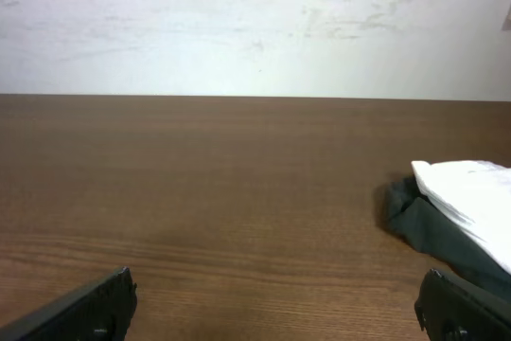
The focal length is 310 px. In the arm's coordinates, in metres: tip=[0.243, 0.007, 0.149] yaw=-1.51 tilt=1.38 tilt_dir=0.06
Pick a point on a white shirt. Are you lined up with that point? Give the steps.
White shirt: pixel (506, 208)
Where the gripper would land, going straight down: below the image
Gap right in the image ≈ 0.240 m
Gap up in the image ≈ 0.183 m
Image right, in the arm's axes = (cos(yaw), sin(yaw)) = (cos(-1.51), sin(-1.51)) = (0.061, -0.998)
Image up, in the arm's axes = (-sin(yaw), cos(yaw)) = (0.998, 0.061)
Move = gap right * image right + gap up * image up = 0.240 * (0.061, -0.998) + 0.183 * (0.998, 0.061) = (0.197, -0.228) m
Target = tip + move = (0.243, 0.007) + (0.197, -0.228) = (0.440, -0.221) m
Length of the move = sqrt(0.197^2 + (-0.228)^2) = 0.301 m
Lined up (within 0.02 m)? 0.301 >= 0.02, so no
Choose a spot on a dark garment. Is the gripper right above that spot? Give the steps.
Dark garment: pixel (432, 232)
Where the gripper would land, going straight down: below the image
Gap right in the image ≈ 0.150 m
Gap up in the image ≈ 0.153 m
Image right, in the arm's axes = (cos(yaw), sin(yaw)) = (cos(-1.51), sin(-1.51)) = (0.061, -0.998)
Image up, in the arm's axes = (-sin(yaw), cos(yaw)) = (0.998, 0.061)
Move = gap right * image right + gap up * image up = 0.150 * (0.061, -0.998) + 0.153 * (0.998, 0.061) = (0.162, -0.140) m
Target = tip + move = (0.243, 0.007) + (0.162, -0.140) = (0.405, -0.133) m
Length of the move = sqrt(0.162^2 + (-0.140)^2) = 0.214 m
Lined up (within 0.02 m)? 0.214 >= 0.02, so no
